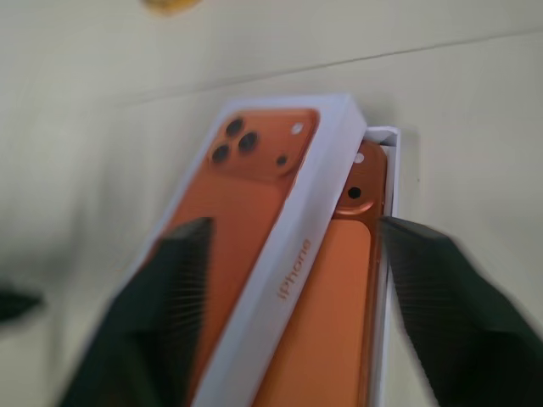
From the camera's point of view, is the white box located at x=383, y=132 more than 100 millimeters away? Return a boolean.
true
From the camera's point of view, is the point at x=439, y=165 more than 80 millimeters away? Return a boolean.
true
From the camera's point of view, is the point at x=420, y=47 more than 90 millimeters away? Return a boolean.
true
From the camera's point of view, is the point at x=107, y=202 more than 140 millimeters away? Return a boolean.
true
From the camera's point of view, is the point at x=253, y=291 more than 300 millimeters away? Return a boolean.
false
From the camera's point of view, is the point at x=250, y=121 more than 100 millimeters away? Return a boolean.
true
